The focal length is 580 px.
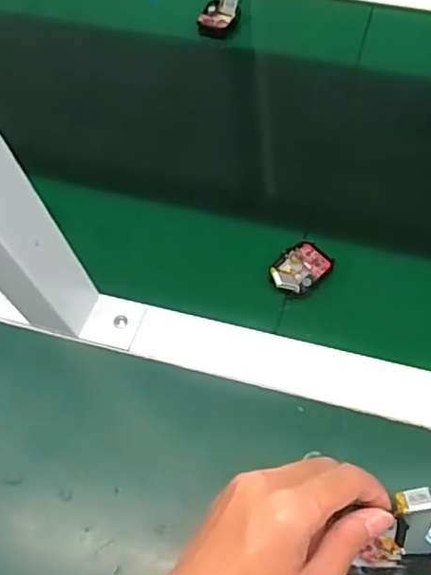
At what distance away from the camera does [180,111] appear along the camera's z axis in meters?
0.843

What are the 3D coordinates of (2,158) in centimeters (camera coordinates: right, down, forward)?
(-11.1, -6.8, 32.7)

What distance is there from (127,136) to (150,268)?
429 millimetres

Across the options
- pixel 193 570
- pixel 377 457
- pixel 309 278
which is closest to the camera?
pixel 193 570

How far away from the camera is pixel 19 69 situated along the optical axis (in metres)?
0.739

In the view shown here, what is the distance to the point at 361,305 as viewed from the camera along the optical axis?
466 millimetres

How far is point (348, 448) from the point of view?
38.8 cm

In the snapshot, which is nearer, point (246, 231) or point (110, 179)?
point (246, 231)

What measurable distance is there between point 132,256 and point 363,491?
0.261 metres

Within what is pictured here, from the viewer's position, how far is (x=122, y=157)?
2.886 ft

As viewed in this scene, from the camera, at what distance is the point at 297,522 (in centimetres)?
27.1

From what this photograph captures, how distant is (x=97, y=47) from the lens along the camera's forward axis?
0.756m

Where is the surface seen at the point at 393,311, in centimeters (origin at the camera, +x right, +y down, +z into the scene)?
(14.7, 2.0, 46.3)

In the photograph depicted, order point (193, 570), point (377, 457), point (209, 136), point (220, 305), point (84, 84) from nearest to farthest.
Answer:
point (193, 570) → point (377, 457) → point (220, 305) → point (84, 84) → point (209, 136)

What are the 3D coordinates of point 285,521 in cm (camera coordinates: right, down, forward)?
(3.3, 11.1, 27.0)

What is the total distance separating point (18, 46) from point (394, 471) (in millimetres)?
633

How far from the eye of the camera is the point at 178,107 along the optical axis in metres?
0.837

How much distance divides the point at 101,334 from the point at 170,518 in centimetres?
14.4

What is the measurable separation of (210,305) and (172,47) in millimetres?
438

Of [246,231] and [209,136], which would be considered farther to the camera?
[209,136]

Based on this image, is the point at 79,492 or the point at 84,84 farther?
the point at 84,84

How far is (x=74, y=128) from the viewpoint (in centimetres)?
82.5

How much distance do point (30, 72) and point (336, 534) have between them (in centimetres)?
66.2
